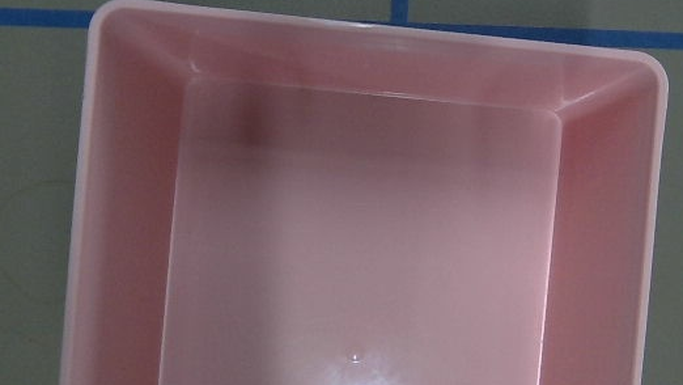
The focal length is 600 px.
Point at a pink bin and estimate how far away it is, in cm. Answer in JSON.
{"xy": [363, 246], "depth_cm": 35.7}
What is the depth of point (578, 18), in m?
0.364
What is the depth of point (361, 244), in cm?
35.7
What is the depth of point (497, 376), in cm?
36.2
